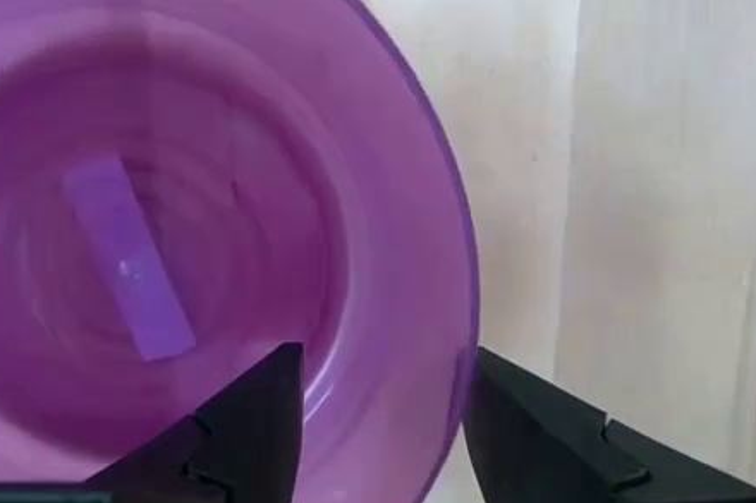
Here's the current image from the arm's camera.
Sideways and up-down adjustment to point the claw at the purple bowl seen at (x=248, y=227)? 0.030 m left, then 0.025 m up
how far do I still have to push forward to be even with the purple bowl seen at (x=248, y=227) 0.023 m
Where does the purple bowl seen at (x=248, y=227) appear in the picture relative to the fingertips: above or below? above
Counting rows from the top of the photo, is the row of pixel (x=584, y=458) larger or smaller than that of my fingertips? larger
